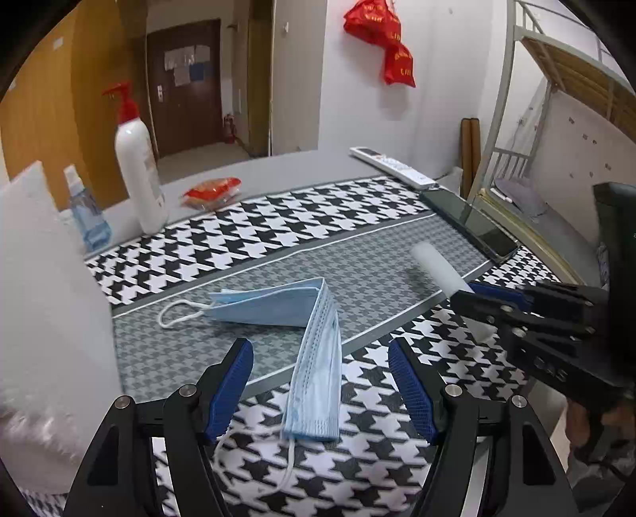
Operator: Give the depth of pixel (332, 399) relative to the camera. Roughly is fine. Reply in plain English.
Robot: Pixel (332, 399) lies at roughly 0.14 m from the camera.
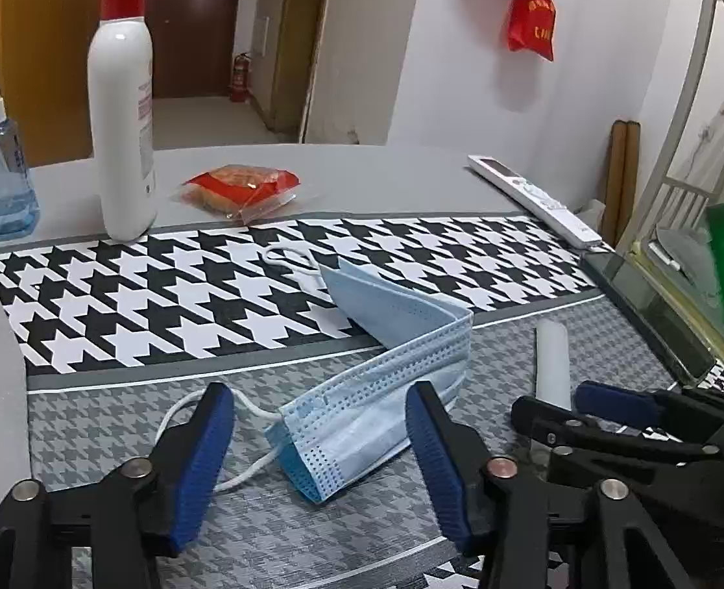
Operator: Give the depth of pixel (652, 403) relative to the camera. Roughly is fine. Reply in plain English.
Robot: Pixel (652, 403) lies at roughly 0.16 m from the camera.
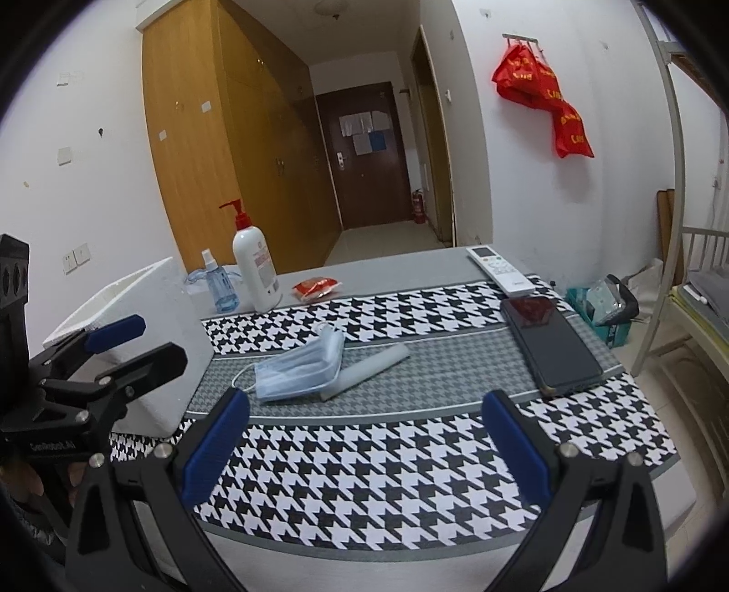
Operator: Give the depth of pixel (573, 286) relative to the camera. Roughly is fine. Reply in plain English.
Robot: Pixel (573, 286) lies at roughly 1.32 m from the camera.
